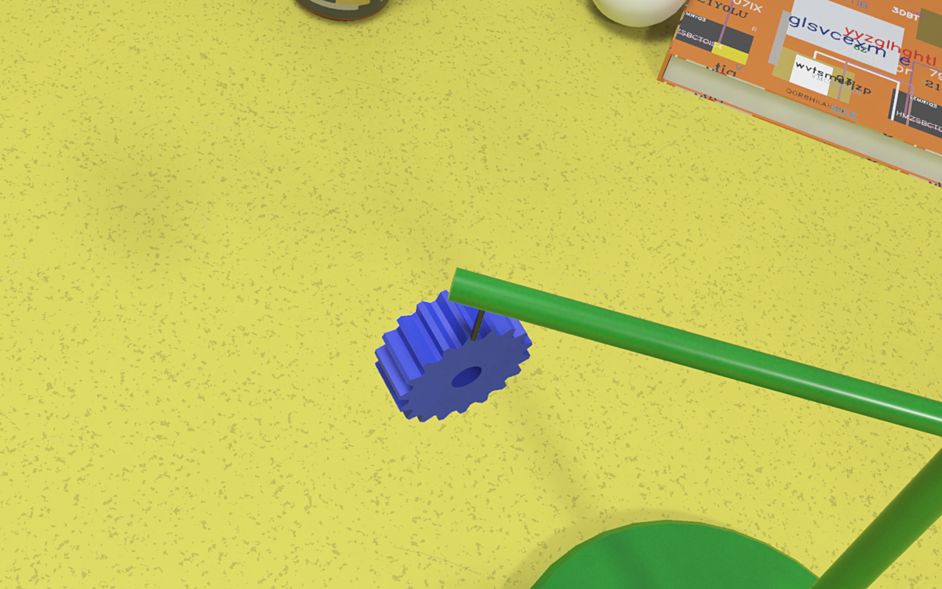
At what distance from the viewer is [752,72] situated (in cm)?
63.1

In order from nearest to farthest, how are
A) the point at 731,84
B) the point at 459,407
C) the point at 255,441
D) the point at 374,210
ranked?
the point at 459,407
the point at 255,441
the point at 374,210
the point at 731,84

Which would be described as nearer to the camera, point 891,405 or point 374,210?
point 891,405

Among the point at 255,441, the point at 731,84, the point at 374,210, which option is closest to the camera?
the point at 255,441

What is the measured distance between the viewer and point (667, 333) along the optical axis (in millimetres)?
272

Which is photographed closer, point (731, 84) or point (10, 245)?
point (10, 245)

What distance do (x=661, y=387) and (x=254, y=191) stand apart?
197mm

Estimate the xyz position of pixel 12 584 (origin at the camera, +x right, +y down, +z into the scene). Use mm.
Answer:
(-156, 98, 422)

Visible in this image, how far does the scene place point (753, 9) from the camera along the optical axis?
2.175 ft

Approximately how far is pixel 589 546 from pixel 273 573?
114 mm

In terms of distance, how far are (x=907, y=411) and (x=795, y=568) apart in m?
0.207

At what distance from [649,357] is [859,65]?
0.744ft

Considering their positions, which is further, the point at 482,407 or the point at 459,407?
the point at 482,407

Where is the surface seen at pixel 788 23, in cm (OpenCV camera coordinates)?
(16.9, -14.4, 66.1)

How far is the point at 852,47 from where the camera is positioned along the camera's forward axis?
65.9 cm

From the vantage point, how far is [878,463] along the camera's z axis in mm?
520

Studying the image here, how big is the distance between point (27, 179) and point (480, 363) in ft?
1.007

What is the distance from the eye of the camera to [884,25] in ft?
2.218

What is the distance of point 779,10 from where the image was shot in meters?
0.667

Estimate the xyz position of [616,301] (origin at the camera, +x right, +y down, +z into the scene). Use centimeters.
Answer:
(6.4, 0.3, 54.7)

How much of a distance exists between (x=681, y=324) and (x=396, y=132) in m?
0.160

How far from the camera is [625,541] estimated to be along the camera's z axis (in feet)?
1.507

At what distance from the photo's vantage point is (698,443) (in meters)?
0.509
